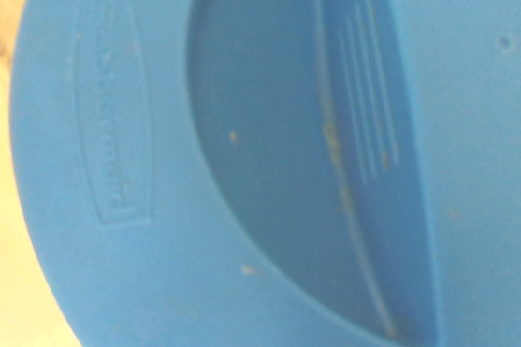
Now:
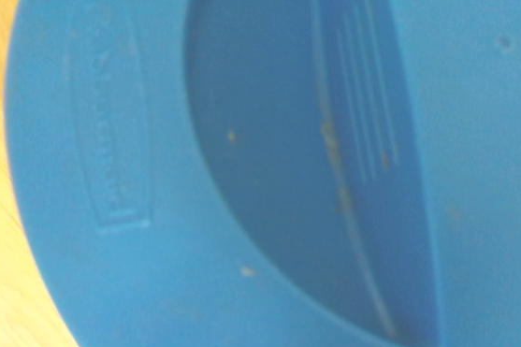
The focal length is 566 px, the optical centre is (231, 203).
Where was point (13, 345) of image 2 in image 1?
out of view
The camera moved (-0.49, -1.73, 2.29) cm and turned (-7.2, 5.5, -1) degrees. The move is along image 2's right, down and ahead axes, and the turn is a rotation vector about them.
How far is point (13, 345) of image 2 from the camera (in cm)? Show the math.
In image 1: out of view, so can't triangulate
Estimated depth: about 37.7 cm
